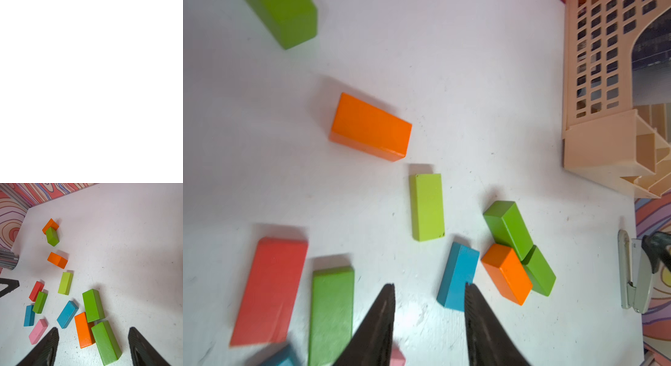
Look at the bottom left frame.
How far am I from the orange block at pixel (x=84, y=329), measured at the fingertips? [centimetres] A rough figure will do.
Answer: 13 centimetres in a straight line.
